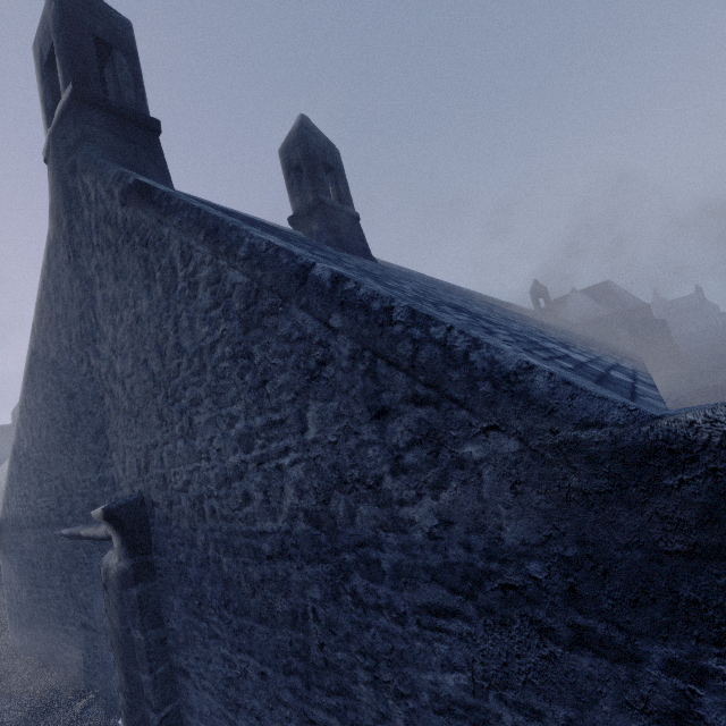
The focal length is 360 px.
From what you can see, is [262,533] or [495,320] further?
[495,320]

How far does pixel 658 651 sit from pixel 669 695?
15 centimetres

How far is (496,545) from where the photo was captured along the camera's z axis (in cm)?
166

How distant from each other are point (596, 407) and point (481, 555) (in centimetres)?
86

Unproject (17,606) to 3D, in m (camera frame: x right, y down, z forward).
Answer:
(-7.82, 5.51, 8.22)

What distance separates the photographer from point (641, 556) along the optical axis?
131 cm

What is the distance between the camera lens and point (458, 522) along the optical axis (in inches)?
69.7

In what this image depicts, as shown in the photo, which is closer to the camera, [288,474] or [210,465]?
[288,474]

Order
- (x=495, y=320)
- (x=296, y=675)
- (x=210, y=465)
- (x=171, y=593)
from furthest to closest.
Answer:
(x=495, y=320) → (x=171, y=593) → (x=210, y=465) → (x=296, y=675)

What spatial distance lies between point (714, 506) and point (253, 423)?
2.61m

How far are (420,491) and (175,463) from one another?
3029mm

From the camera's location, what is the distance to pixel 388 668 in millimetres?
2129

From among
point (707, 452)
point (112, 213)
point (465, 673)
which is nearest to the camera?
point (707, 452)

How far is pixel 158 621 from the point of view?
14.2 feet

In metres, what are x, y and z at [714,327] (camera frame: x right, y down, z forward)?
(73.75, -7.51, 76.25)

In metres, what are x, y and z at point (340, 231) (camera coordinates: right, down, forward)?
(-0.63, -3.76, 10.41)

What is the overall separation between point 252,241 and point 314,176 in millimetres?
8737

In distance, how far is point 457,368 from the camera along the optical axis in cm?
175

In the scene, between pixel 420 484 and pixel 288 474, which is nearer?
pixel 420 484

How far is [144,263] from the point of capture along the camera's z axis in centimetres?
408

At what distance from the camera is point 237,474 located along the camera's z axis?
306 cm

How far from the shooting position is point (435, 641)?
1.91 meters

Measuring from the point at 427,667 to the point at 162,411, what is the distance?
3438 mm
